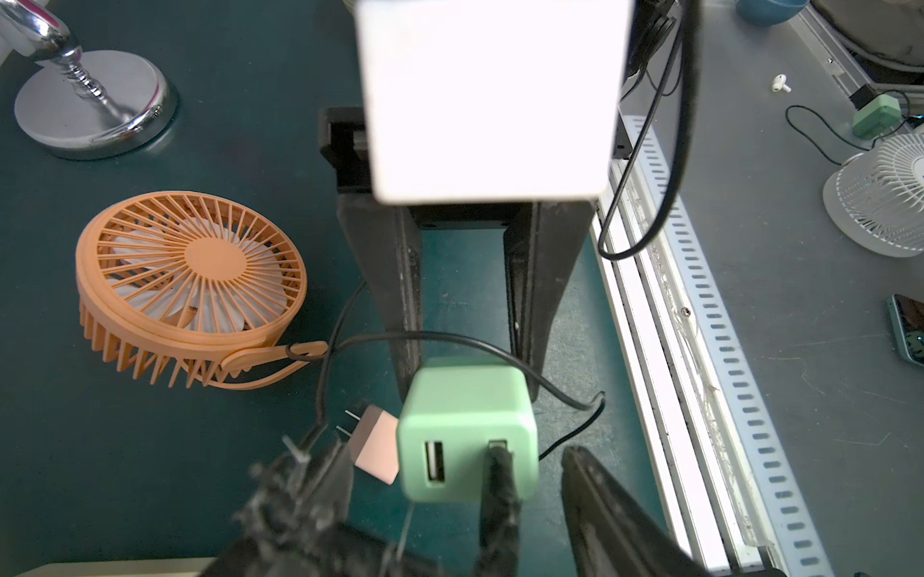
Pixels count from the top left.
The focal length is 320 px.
The gap from the gripper tips to the green charger at [468, 429] is around 1 centimetre.
